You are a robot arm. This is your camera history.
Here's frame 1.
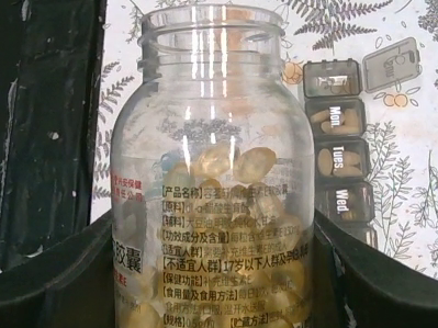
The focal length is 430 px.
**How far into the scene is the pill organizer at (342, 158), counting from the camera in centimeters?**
28.2 cm

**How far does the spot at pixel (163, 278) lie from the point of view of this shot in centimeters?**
9.2 cm

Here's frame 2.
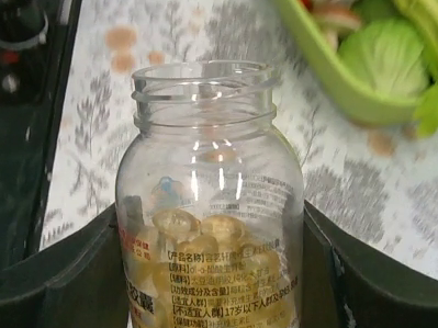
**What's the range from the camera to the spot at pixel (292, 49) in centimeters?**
52.7 cm

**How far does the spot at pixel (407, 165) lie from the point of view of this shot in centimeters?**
45.4 cm

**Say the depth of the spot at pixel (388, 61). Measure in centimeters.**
40.5 cm

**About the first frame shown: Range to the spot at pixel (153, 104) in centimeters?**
9.8 cm

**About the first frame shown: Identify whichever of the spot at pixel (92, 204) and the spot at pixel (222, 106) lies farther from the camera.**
The spot at pixel (92, 204)

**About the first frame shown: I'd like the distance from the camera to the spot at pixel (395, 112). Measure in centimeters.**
30.4 cm

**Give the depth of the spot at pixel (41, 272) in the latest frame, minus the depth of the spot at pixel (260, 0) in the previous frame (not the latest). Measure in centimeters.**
-25.9 cm

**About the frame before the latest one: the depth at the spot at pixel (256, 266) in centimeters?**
9.2 cm

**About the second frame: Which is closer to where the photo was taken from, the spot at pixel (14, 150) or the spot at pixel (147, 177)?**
The spot at pixel (147, 177)

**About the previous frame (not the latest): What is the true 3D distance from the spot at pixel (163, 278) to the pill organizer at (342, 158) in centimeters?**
21.3 cm

